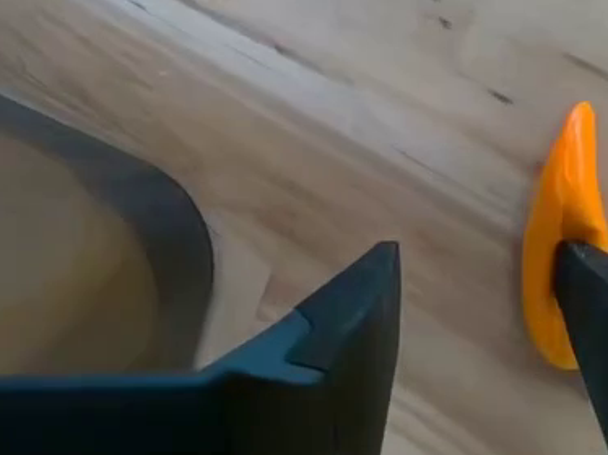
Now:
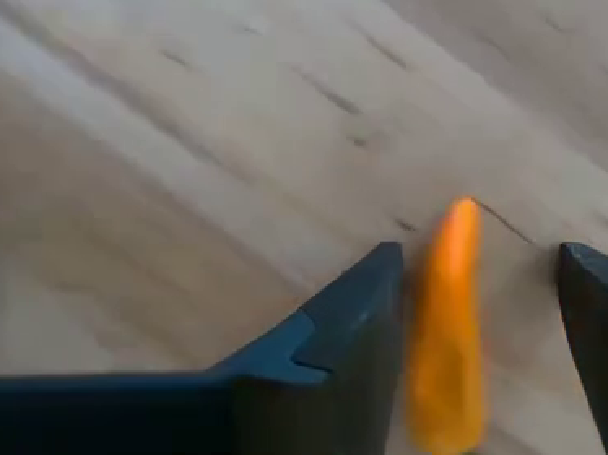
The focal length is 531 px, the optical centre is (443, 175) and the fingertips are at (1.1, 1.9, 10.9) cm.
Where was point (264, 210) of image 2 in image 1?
[368, 107]
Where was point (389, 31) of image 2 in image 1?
out of view
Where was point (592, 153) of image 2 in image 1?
out of view
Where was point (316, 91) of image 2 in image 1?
out of view
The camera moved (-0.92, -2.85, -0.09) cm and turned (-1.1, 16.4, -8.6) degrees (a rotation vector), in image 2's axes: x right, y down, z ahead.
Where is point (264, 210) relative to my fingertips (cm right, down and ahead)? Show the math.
Same point in image 1: (368, 107)
Lens distortion: small
Corrected for the turn = (368, 107) rotated by (1.1, -16.4, 8.6) degrees = (215, 67)
Parallax in y = 67 − 210 = -143 px
Pixels from centre = 67 − 175 = -108 px
Depth = (focal length × move down − pixels from centre × move ahead) / parallax = (531 × (-2.85) − (-108) × (-0.09)) / (-143) = (-1513.35 − 9.72) / (-143) = -1523.07 / (-143) = 10.7 cm
Right of the camera = (x − centre x) × depth / focal length = (264 − 443) × 10.7 / 531 = -3.6 cm
Down from the camera = (y − centre y) × depth / focal length = (210 − 175) × 10.7 / 531 = 0.7 cm
Offset = (right, down, depth) − fingertips = (-3.6, 0.7, 10.7) − (1.1, 1.9, 10.9) = (-4.7, -1.2, -0.2) cm
Between the fingers? maybe
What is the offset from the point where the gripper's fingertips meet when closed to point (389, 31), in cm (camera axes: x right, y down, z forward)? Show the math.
Same point in image 1: out of view, so can't triangulate
Depth ≈ 10.1 cm
Right of the camera = (x − centre x) × depth / focal length = (389 − 443) × 10.1 / 531 = -1.0 cm
Down from the camera = (y − centre y) × depth / focal length = (31 − 175) × 10.1 / 531 = -2.7 cm
Offset = (right, down, depth) − fingertips = (-1.0, -2.7, 10.1) − (1.1, 1.9, 10.9) = (-2.1, -4.6, -0.8) cm
Between the fingers? no
